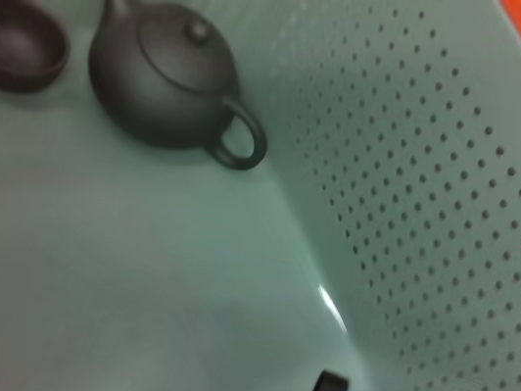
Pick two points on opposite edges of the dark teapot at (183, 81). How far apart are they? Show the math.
Actual size ≈ 7.0 cm
Endpoints: (164, 146), (202, 18)
Apparent size = sqrt((202 - 164)^2 + (146 - 18)^2) = 134 px
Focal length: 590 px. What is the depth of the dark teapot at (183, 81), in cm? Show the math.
Distance = focal length * actual size / apparent size = 590 * 7.0 / 134 = 30.8 cm
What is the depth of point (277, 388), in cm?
29.9
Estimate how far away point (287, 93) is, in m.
0.34
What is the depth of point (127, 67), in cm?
29.1
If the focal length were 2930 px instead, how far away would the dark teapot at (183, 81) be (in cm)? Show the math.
Distance = focal length * actual size / apparent size = 2930 * 7.0 / 134 = 153.1 cm
